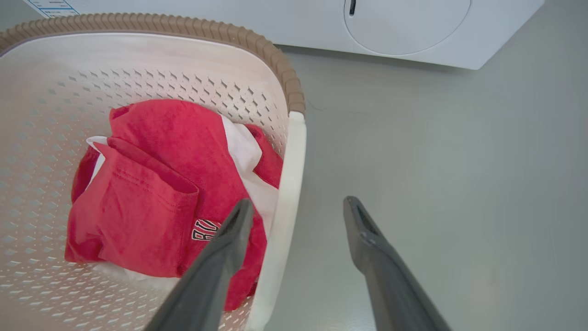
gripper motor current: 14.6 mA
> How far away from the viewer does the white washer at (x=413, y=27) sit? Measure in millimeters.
220
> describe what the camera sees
Two dark gripper fingers are over a white perforated basket holding red and white fabric, on a grey floor next to a white appliance.
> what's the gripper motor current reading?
14.6 mA
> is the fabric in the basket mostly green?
No, it's mostly red, with some white parts.
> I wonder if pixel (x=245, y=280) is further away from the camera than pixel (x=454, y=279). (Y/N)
N
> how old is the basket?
Can't tell the basket's age from a photo.
